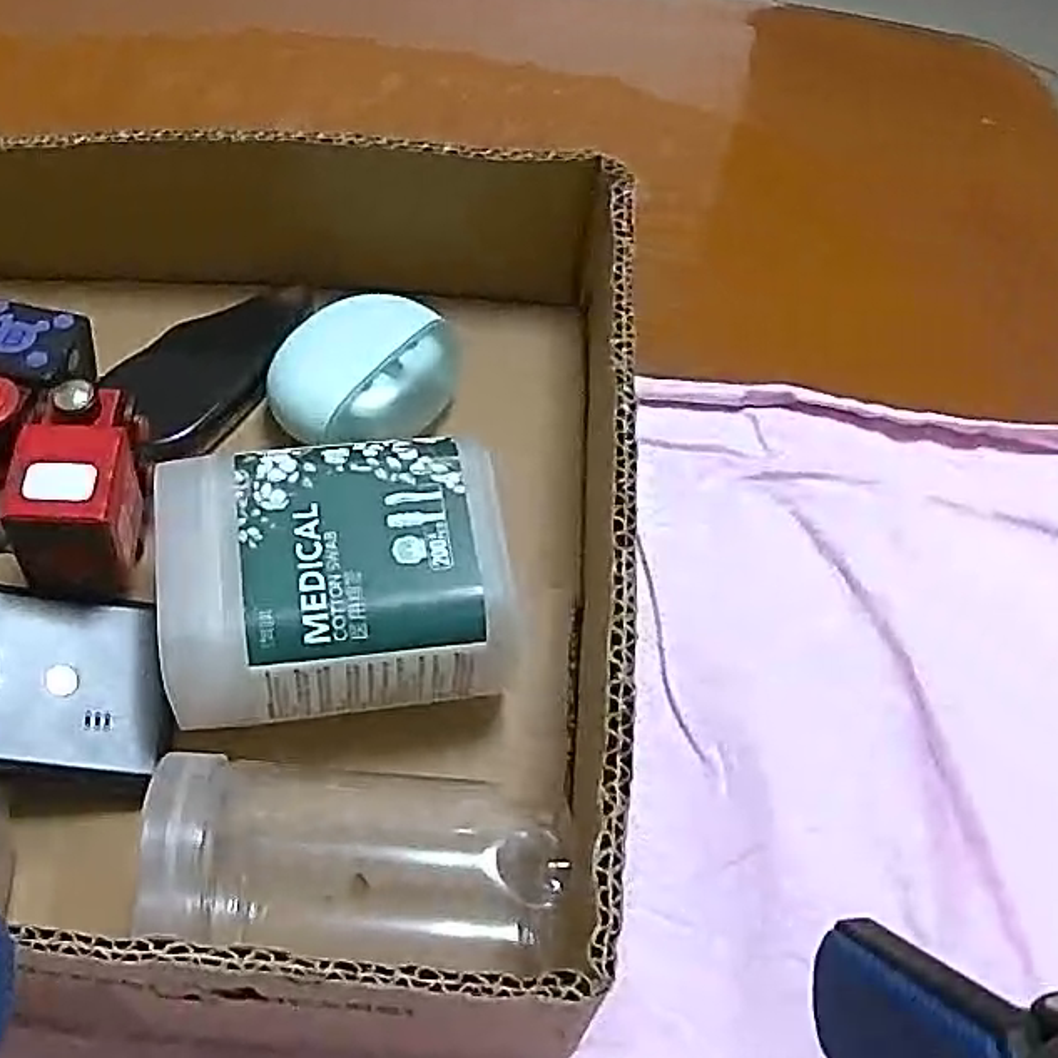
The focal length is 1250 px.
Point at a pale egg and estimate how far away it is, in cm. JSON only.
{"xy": [361, 366], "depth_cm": 35.1}
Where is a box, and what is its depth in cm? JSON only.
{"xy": [612, 559], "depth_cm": 27.8}
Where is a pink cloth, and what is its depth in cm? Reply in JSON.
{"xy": [930, 659], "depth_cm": 34.5}
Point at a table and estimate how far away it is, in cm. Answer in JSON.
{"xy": [295, 57], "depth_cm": 49.7}
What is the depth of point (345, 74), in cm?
49.1
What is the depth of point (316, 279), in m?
0.396
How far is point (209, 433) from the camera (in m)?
0.357
